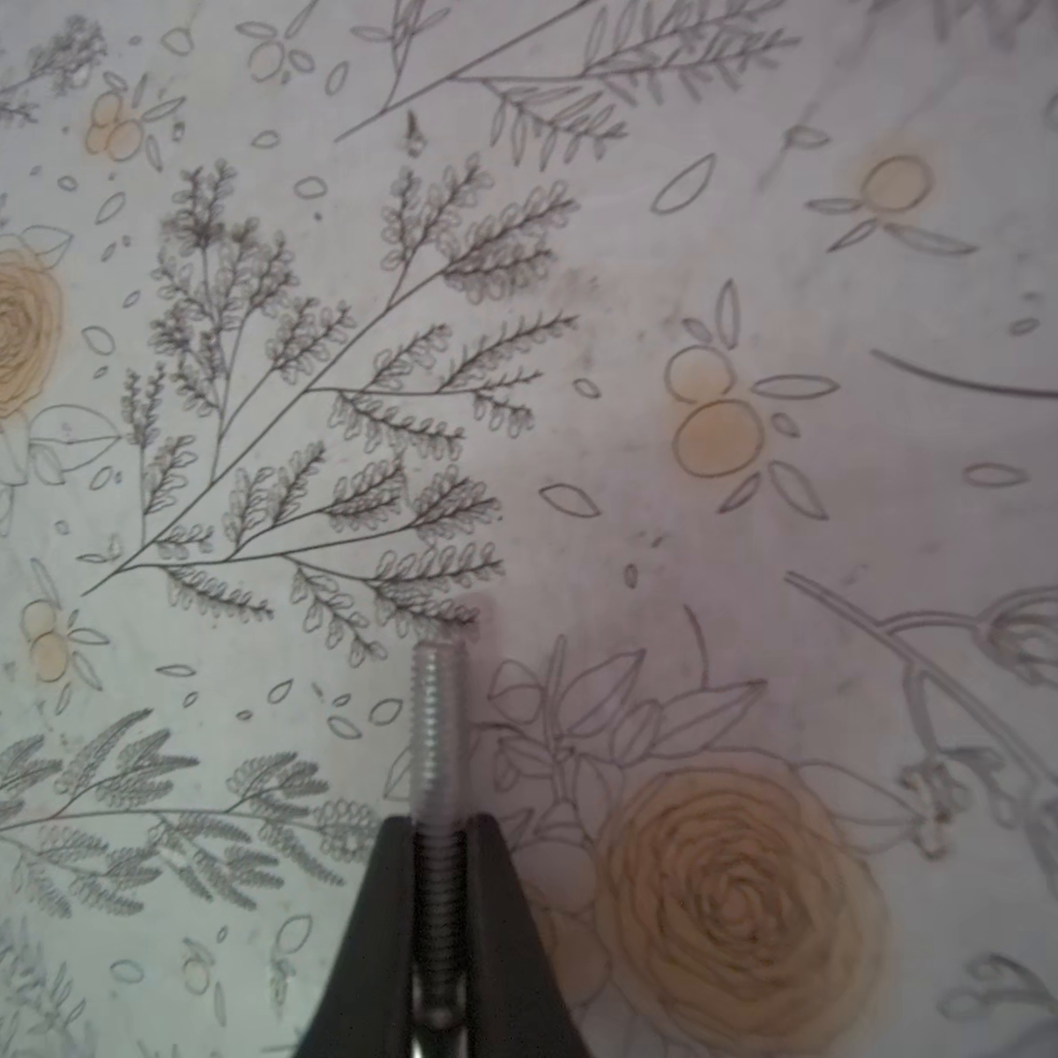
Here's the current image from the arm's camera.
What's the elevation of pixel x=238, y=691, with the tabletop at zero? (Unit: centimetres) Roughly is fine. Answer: 0 cm.
